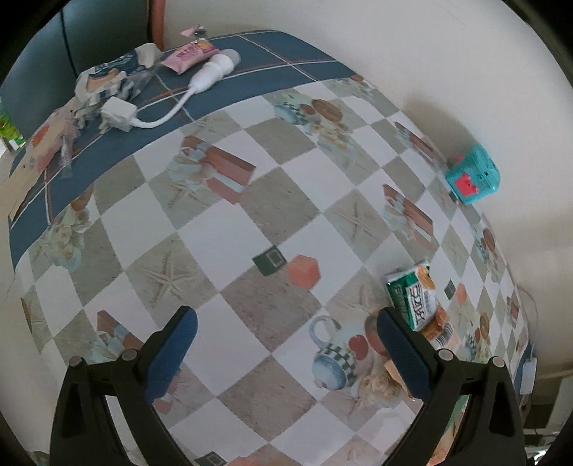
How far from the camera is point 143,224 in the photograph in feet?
0.559

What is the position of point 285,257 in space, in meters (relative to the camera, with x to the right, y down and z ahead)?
(0.000, 0.010, 0.194)

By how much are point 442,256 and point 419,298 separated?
0.107m

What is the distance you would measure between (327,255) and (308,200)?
5.8cm

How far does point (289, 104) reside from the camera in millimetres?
258

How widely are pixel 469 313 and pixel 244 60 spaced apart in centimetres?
55.3

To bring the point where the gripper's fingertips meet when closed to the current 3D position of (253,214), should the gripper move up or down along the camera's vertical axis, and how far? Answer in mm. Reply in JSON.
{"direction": "up", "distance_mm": 65}

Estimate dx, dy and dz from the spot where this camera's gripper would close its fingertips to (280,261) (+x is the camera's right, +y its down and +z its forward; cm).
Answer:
(-0.4, -2.2, 6.2)

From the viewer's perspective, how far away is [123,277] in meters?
0.153

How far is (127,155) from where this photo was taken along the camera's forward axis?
184 mm

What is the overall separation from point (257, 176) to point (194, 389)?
20.6 centimetres

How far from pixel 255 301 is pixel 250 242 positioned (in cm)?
5.0

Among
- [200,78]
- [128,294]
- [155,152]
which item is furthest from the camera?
[200,78]

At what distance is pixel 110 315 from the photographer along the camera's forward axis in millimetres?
140

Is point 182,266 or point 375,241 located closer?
point 182,266

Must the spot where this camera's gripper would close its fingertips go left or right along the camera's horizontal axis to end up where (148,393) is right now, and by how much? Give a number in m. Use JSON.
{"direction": "left", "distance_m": 0.047}

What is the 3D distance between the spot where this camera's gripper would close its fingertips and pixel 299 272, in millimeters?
65

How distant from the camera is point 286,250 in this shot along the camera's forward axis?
0.644 feet

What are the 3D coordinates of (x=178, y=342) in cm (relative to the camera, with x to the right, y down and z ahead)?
(-4.7, 4.2, 8.3)

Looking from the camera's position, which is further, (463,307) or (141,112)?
(463,307)

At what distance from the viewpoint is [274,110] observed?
9.76 inches

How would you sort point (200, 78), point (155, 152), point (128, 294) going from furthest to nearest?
point (200, 78) → point (155, 152) → point (128, 294)

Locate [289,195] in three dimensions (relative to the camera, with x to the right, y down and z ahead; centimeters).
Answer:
(0.4, -5.0, 21.4)

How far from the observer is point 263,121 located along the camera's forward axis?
23.7 centimetres

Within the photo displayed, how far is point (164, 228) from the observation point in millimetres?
175

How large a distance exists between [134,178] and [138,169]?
11mm

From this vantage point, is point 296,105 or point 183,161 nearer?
point 183,161
